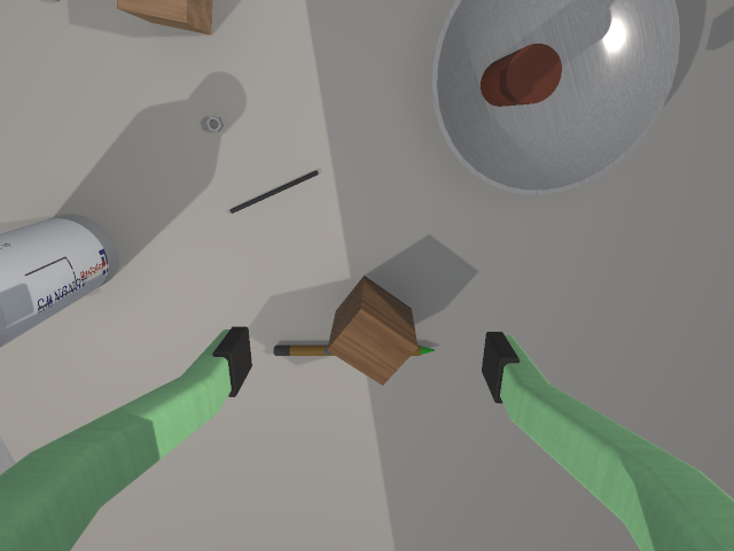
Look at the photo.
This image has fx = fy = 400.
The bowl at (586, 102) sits 10.9 inches from the camera.
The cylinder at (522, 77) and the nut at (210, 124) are 8.3 inches apart.
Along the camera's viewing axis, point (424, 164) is 11.9 inches out.
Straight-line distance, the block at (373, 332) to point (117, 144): 9.3 inches.
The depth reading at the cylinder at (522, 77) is 8.7 inches.
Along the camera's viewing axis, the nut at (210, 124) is 11.5 inches out.
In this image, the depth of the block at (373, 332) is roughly 11.1 inches.
